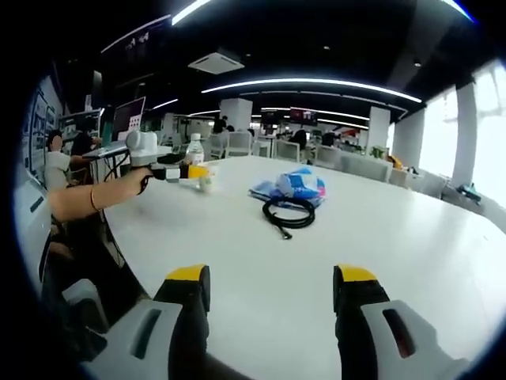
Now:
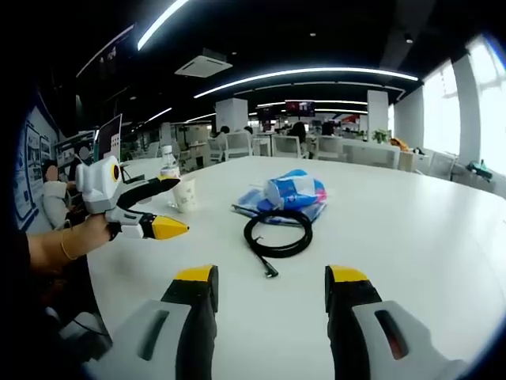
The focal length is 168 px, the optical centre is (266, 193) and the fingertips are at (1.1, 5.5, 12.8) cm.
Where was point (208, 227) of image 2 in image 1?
[228, 205]
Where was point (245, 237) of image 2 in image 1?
[263, 212]
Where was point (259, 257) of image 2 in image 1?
[276, 225]
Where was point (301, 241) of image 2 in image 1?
[307, 218]
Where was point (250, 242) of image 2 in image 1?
[268, 215]
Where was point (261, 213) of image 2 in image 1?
[274, 198]
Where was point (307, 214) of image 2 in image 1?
[311, 202]
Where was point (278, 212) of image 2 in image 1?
[288, 199]
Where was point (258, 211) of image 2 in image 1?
[271, 197]
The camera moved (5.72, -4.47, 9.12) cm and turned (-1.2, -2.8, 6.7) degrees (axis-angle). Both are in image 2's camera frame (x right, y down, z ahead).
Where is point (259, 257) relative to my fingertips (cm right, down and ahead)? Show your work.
Match in image 1: (276, 225)
Lens distortion: too large to triangulate
Estimated depth ≈ 25.0 cm
Right of the camera ≈ -1.1 cm
Down from the camera ≈ 10.0 cm
Offset = (right, down, depth) - fingertips = (-1.1, 10.0, 25.0) - (1.1, 5.5, 12.8) = (-2.2, 4.5, 12.2) cm
If I closed now, would that point be between the fingertips? no
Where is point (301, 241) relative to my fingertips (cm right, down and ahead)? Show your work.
Match in image 1: (307, 218)
Lens distortion: small
Without the rotation = (307, 218) rotated by (1.2, 2.8, -6.7) degrees = (318, 209)
Disparity in y = 209 - 241 = -32 px
Pixels from centre = 209 - 193 = 16 px
Depth = (focal length * move down - pixels from centre * move ahead) / disparity = (168 * (-4.47) - 16 * 9.12) / (-32) = (-750.96 - 145.92) / (-32) = -896.88 / (-32) = 28.0 cm
Right of the camera ≈ 6.2 cm
Down from the camera ≈ 8.2 cm
Offset = (right, down, depth) - fingertips = (6.2, 8.2, 28.0) - (1.1, 5.5, 12.8) = (5.1, 2.7, 15.2) cm
If I closed now, would that point be between the fingertips? no
